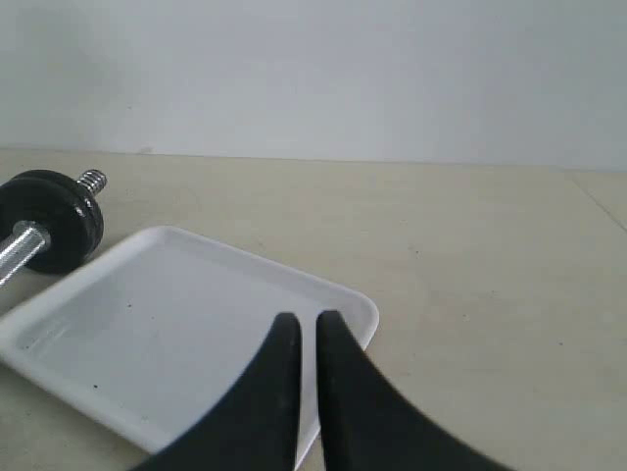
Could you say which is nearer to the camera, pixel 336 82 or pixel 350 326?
pixel 350 326

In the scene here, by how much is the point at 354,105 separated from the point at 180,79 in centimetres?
22.7

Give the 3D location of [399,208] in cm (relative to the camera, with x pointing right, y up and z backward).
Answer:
(10.2, 0.7, -56.4)

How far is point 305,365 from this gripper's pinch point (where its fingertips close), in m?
0.244

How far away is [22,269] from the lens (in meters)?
0.444

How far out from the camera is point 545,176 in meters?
0.654

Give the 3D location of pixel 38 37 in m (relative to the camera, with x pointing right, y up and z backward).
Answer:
(-0.336, 0.218, -0.601)

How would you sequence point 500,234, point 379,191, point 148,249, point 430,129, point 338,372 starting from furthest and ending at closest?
point 430,129 → point 379,191 → point 500,234 → point 148,249 → point 338,372

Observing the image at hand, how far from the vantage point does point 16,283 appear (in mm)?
427

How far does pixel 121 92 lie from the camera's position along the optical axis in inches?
25.07

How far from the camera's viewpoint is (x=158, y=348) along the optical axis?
1.191ft

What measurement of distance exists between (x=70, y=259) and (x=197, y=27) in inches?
12.57

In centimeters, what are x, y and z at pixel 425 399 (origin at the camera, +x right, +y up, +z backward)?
(7.7, -12.5, -33.0)

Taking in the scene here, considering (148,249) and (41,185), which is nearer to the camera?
(41,185)

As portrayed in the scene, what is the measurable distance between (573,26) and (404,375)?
1.551ft

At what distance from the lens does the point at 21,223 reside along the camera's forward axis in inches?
16.10

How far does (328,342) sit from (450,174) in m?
0.589

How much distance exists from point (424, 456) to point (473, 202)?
1.812ft

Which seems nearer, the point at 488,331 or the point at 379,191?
the point at 488,331

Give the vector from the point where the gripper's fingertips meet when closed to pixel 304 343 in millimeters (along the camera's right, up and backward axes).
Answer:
(-5, -67, -251)

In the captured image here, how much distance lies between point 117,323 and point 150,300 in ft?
0.109

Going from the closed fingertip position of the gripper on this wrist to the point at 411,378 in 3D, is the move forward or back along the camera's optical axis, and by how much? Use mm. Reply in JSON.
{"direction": "forward", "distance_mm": 225}

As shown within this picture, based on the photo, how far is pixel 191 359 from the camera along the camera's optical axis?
354 mm

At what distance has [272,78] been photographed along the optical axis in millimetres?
619

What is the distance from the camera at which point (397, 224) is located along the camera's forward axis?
0.533 meters

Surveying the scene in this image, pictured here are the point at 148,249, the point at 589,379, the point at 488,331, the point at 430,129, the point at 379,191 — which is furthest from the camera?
the point at 430,129

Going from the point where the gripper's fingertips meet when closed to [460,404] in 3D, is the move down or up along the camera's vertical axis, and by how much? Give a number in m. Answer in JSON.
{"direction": "down", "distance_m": 0.096}
